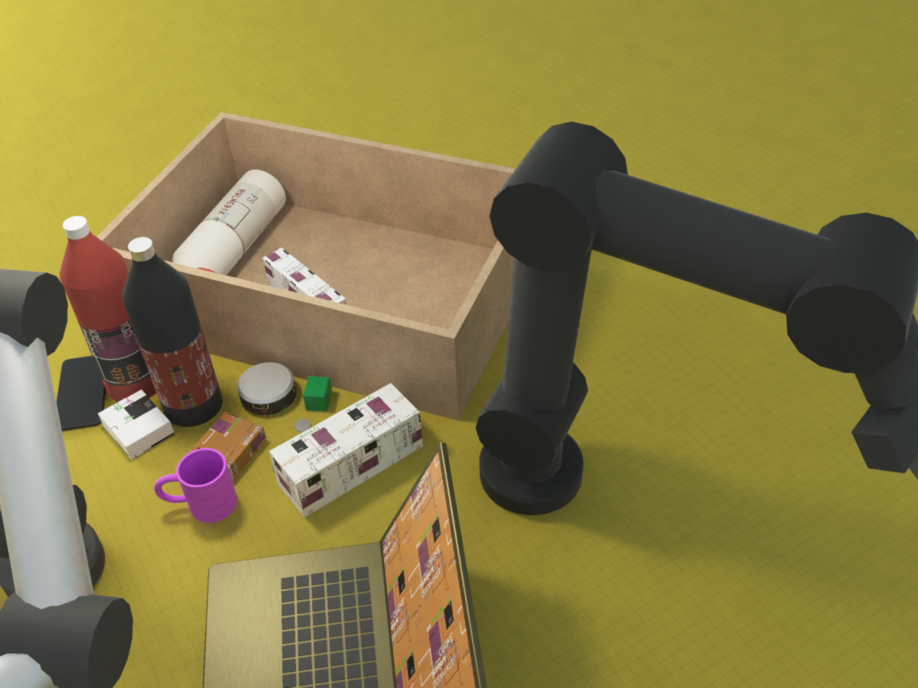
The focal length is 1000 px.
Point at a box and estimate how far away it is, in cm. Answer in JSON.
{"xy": [136, 423], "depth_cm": 144.4}
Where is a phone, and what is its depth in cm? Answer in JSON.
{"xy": [79, 394], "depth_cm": 152.0}
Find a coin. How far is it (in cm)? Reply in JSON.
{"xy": [302, 425], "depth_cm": 146.8}
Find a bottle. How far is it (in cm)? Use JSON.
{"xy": [170, 337], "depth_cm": 135.0}
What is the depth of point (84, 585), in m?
1.042
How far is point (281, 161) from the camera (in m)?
1.782
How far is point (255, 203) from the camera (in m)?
1.731
